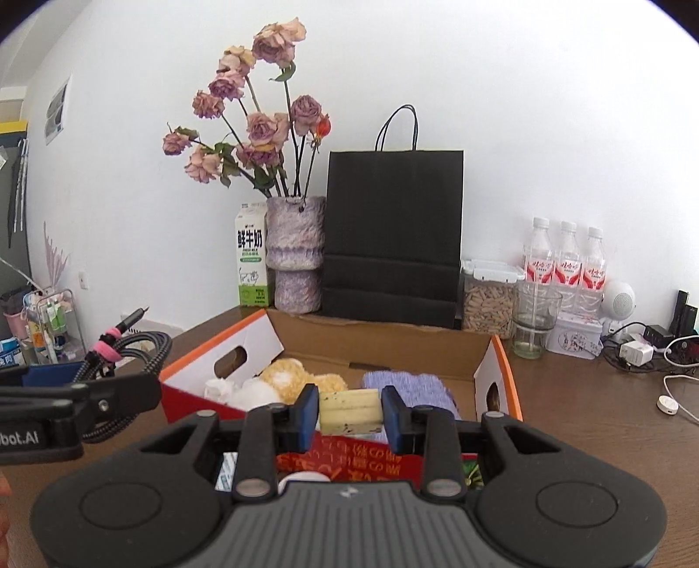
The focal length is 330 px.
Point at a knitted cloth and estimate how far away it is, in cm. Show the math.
Position in the image: (411, 385)
Edge pixels: (364, 375), (452, 399)
Apparent size = √((452 − 364)² + (399 − 375)²) = 91 px
Real size ≈ 9.6 cm
Distance from the camera = focal length × real size / apparent size = 330 × 9.6 / 91 = 34.8 cm
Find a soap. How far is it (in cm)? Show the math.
Position in the image: (348, 405)
Edge pixels: (349, 390), (352, 435)
Apparent size = √((352 − 349)² + (435 − 390)²) = 45 px
Real size ≈ 1.9 cm
Distance from the camera = focal length × real size / apparent size = 330 × 1.9 / 45 = 13.9 cm
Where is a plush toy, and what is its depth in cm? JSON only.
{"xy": [288, 378], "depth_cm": 31.5}
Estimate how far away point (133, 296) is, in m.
1.04
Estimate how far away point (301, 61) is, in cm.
59.1
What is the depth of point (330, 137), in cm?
63.5
